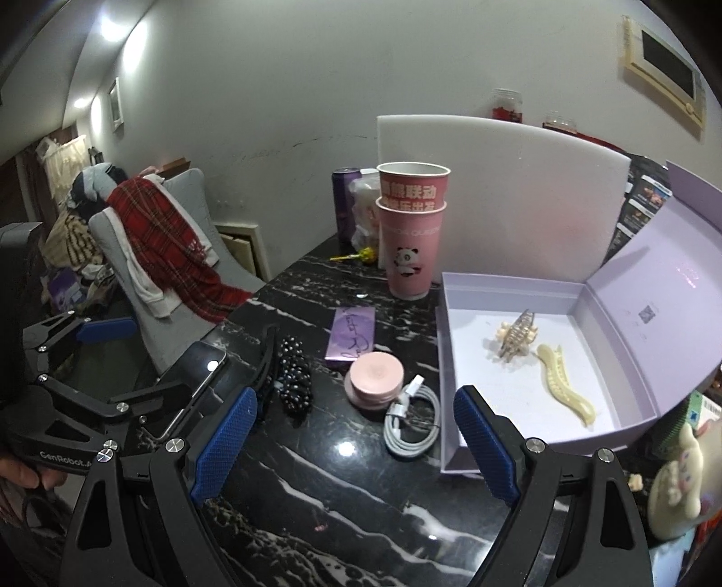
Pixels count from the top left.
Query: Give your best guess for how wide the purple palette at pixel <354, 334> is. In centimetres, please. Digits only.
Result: 5.2
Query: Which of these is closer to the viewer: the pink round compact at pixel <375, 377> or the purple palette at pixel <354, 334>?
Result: pink round compact
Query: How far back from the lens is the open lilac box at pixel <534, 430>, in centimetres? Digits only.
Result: 20.9
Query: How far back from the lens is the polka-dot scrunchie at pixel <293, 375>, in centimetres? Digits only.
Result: 27.0
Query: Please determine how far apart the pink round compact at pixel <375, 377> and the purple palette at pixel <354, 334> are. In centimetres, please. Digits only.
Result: 7.9
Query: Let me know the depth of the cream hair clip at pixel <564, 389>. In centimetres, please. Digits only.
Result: 21.8
